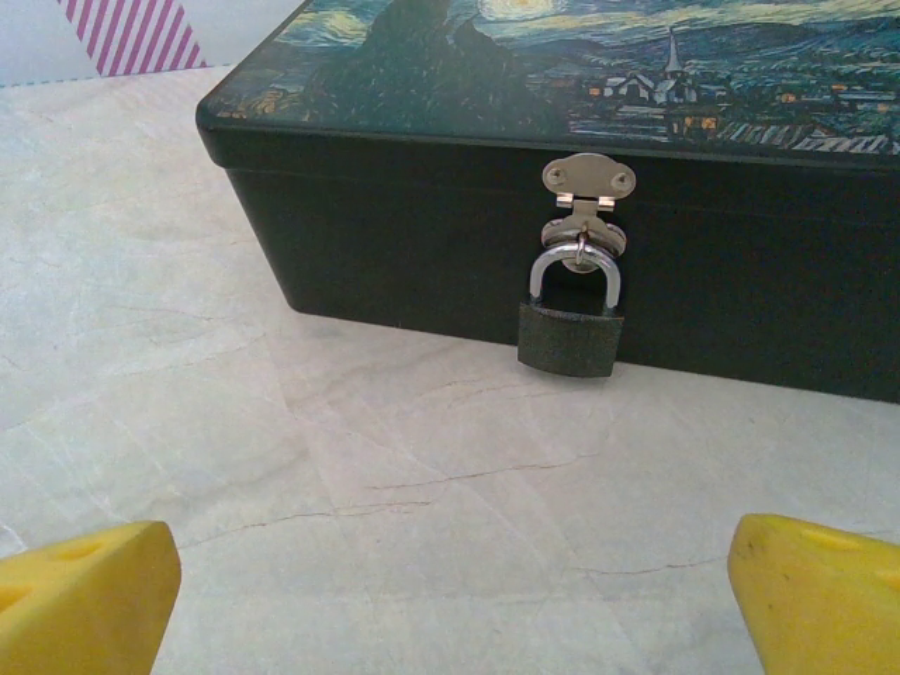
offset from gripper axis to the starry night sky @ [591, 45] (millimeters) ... right by 43; up by 79
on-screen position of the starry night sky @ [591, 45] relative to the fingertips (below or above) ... above
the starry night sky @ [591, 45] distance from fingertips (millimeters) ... 152
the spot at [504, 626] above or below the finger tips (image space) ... below
